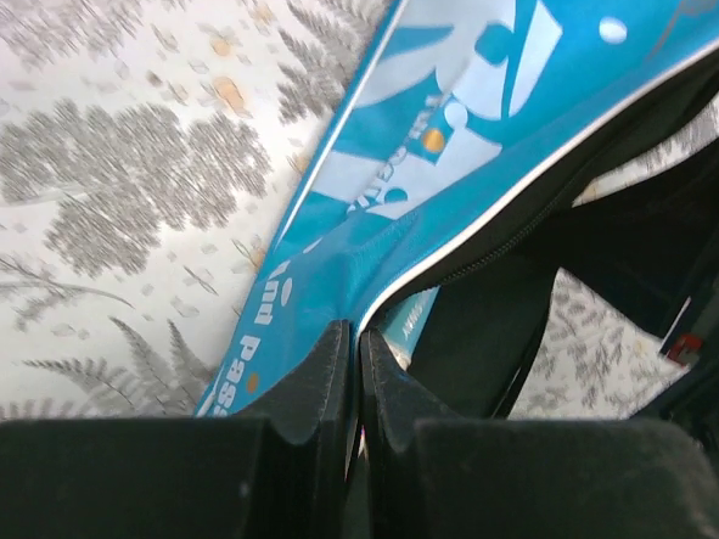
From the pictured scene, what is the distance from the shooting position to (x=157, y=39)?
10.01 inches

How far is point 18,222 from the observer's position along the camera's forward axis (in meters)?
0.231

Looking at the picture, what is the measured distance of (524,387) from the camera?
33.5cm

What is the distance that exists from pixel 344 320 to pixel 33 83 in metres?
0.211

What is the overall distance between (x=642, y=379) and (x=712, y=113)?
23.8 cm

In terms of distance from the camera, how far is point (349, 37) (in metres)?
0.293

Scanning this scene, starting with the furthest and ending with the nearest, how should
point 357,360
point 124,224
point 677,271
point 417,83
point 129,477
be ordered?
1. point 417,83
2. point 124,224
3. point 677,271
4. point 357,360
5. point 129,477

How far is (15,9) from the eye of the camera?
23.2 centimetres

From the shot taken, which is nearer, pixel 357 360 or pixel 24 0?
pixel 357 360

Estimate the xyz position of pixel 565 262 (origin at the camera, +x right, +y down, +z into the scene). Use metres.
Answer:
(0.103, -0.004, 0.238)

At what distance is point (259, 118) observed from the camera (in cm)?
27.3

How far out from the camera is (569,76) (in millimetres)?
243

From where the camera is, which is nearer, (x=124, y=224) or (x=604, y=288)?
(x=604, y=288)

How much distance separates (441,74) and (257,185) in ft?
0.388

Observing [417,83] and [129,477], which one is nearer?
[129,477]

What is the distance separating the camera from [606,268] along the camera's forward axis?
0.220 metres

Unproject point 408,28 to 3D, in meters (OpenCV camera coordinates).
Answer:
(0.029, -0.143, 0.285)

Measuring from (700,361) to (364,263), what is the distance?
14.1cm

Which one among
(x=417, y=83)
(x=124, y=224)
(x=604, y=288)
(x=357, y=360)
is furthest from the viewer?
(x=417, y=83)

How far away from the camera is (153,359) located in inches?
9.87

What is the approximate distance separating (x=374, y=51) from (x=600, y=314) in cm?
25.2

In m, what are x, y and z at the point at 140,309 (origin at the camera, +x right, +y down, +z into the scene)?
(-0.115, 0.021, 0.249)

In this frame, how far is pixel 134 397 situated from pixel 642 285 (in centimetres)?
25.2
